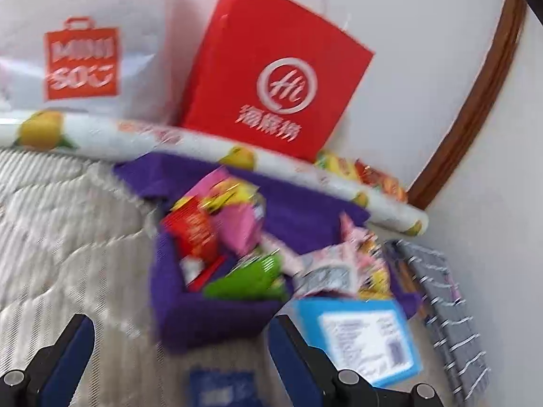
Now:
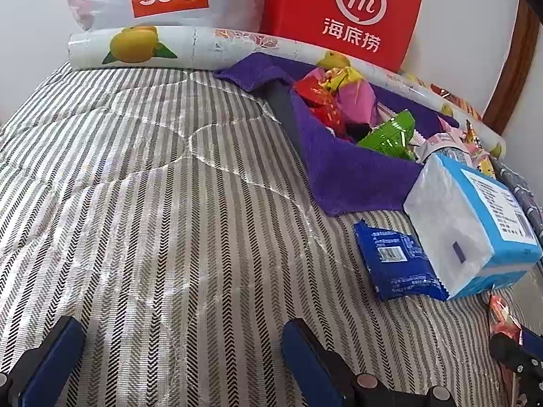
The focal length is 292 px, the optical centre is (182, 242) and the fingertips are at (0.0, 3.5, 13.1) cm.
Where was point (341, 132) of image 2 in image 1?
[210, 259]
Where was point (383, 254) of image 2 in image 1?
[207, 399]
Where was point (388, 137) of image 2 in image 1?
[247, 279]
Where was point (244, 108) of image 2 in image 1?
[125, 221]
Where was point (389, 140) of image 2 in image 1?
[247, 282]
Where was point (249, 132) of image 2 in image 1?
[120, 256]
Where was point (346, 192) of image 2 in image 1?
[187, 338]
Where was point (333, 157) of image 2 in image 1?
[170, 313]
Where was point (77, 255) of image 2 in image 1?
out of view
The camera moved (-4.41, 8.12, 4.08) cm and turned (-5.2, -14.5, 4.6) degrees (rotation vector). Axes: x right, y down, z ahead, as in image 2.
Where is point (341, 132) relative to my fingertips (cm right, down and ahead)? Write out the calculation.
Match in image 1: (210, 259)
Lens distortion: too large to triangulate
Estimated depth ≈ 20.9 cm
Right of the camera ≈ 13.6 cm
Down from the camera ≈ -9.5 cm
Offset = (right, down, depth) − fingertips = (13.6, -9.5, 20.9) − (0.0, 3.5, 13.1) = (13.6, -13.0, 7.8) cm
Would closing now pinch that exact spot? no
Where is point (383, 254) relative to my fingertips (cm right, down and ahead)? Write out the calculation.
Match in image 1: (207, 399)
Lens distortion: too large to triangulate
Estimated depth ≈ 13.8 cm
Right of the camera ≈ 11.5 cm
Down from the camera ≈ 0.7 cm
Offset = (right, down, depth) − fingertips = (11.5, 0.7, 13.8) − (0.0, 3.5, 13.1) = (11.5, -2.8, 0.7) cm
Would closing now pinch that exact spot? no
